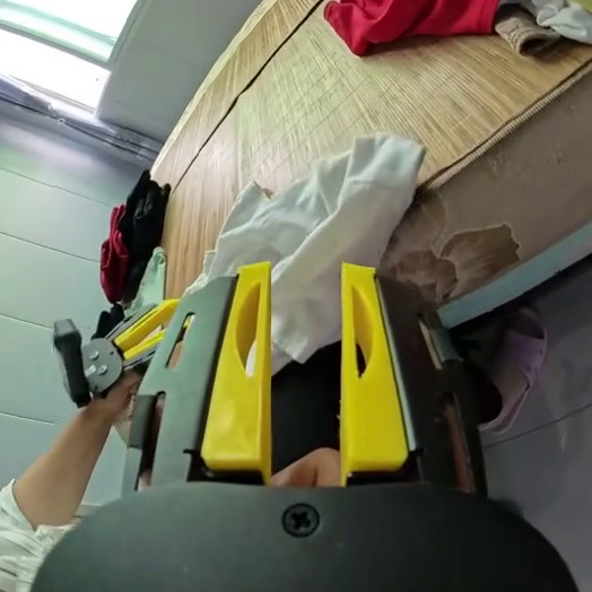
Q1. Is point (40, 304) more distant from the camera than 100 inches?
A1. no

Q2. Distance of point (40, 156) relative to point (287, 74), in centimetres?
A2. 272.5 centimetres

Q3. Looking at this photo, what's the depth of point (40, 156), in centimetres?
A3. 207.9 centimetres

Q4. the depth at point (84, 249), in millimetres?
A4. 2085 millimetres

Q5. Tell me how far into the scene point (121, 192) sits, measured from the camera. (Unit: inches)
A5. 98.8 inches

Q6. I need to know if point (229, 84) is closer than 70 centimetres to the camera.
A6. no

